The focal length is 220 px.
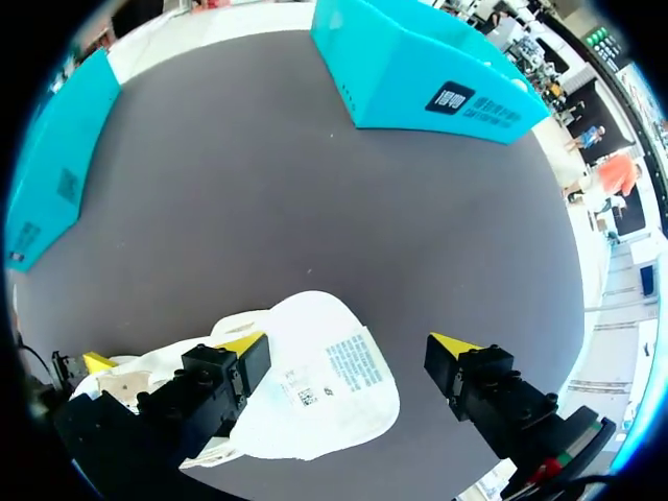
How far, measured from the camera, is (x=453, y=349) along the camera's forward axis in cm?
8.5

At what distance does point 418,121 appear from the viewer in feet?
0.771

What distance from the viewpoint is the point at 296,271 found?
0.189 m

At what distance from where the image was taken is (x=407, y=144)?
247 mm

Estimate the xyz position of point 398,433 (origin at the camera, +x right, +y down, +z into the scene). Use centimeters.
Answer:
(5.6, 20.0, 18.5)

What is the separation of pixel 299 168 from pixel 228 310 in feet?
0.495

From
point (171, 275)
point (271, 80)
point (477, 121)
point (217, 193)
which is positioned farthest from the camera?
point (477, 121)

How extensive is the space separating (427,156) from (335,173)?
13.1 cm

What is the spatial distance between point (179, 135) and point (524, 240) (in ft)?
1.738

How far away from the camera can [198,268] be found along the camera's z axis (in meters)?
0.165

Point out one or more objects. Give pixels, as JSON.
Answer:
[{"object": "tongue", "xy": [334, 385]}]

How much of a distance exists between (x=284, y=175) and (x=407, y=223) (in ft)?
0.446

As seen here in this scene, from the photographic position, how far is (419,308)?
21.4cm

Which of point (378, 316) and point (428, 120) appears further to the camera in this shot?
point (428, 120)

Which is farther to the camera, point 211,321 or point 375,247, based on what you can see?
point 375,247

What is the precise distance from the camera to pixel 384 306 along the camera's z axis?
205 millimetres

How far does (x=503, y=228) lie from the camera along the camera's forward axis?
0.899 feet

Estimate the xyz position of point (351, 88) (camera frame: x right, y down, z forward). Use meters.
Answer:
(0.003, -0.201, 0.206)
